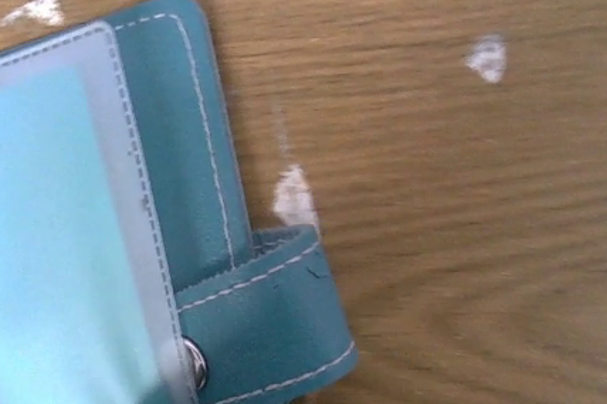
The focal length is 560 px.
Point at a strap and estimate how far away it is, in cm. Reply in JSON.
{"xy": [268, 326], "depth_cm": 8.2}
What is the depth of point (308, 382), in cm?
8.2
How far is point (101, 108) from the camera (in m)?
0.09
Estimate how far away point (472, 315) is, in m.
0.09
